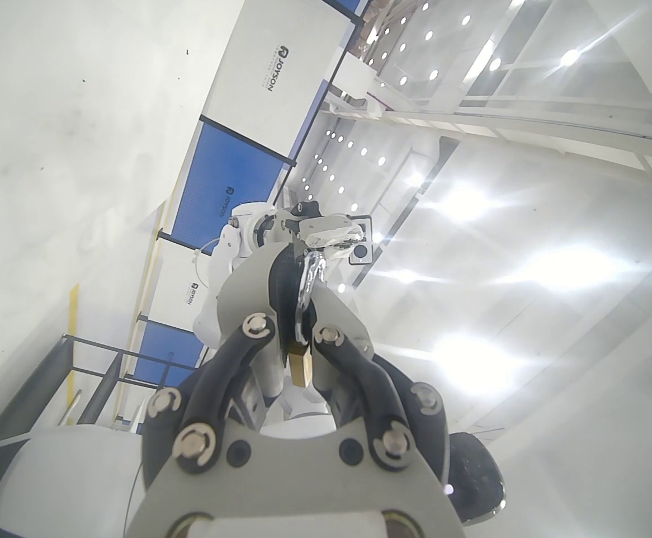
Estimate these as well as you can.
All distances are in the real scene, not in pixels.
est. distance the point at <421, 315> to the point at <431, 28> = 5.4 meters
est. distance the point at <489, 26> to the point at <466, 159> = 2.0 meters
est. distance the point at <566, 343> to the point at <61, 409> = 6.1 meters
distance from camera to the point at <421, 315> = 5.4 meters
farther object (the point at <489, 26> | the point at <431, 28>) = the point at <431, 28>
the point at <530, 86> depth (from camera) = 3.9 meters
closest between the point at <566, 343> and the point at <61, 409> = the point at <61, 409>
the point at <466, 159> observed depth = 5.1 meters
